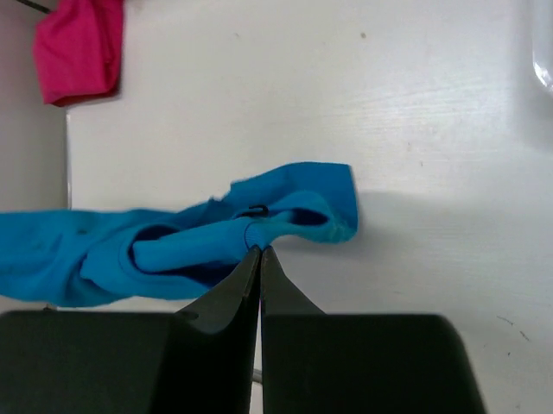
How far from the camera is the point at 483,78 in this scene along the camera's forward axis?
1.134 ft

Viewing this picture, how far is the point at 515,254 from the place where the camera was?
0.34 meters

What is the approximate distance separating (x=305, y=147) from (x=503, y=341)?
0.32 meters

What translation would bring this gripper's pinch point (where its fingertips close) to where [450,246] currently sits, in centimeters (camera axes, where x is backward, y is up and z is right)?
(-22.7, -2.2, 20.1)

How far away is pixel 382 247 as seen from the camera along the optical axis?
41.7cm

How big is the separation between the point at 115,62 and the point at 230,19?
280mm

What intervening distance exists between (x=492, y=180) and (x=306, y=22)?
0.30m

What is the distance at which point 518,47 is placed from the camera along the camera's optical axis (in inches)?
12.91

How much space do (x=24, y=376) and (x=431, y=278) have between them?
418mm

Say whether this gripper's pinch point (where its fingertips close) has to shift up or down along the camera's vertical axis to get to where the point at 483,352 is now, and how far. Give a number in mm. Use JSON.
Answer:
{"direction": "down", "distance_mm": 138}

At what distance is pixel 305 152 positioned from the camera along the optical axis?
0.46 m

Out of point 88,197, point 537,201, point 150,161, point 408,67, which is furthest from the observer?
point 88,197

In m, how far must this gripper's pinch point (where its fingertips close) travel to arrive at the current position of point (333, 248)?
0.31

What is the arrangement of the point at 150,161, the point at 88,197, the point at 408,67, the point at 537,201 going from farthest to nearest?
1. the point at 88,197
2. the point at 150,161
3. the point at 408,67
4. the point at 537,201

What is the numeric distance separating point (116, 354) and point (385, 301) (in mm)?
429

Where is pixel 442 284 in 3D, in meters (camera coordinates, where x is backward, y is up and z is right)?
(-0.384, -0.082, 0.190)

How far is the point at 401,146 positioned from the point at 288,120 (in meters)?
0.16

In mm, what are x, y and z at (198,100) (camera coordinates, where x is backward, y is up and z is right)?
(-551, 183, -128)

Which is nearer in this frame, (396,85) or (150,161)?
(396,85)

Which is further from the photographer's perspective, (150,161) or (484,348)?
(150,161)

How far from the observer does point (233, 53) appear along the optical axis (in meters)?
0.51

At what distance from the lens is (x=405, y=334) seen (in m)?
0.03

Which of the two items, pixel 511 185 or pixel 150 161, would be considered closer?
pixel 511 185

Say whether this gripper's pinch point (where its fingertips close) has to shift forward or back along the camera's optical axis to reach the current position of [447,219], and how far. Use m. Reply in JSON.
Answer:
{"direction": "forward", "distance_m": 0.227}

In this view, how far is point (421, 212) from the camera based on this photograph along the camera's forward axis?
1.278 ft

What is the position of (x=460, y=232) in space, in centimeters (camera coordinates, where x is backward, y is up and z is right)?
(-37.0, -2.2, 20.3)

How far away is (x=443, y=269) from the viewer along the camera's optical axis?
1.253 ft
